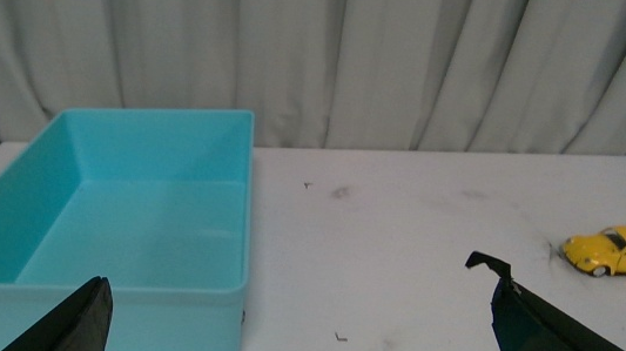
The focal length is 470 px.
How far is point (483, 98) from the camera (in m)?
0.63
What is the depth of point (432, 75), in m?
0.62
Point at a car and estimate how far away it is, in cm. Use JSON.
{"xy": [598, 254], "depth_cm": 46.7}
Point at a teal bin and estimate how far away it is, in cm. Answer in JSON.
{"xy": [149, 234], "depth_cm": 52.8}
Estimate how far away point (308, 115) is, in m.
0.64
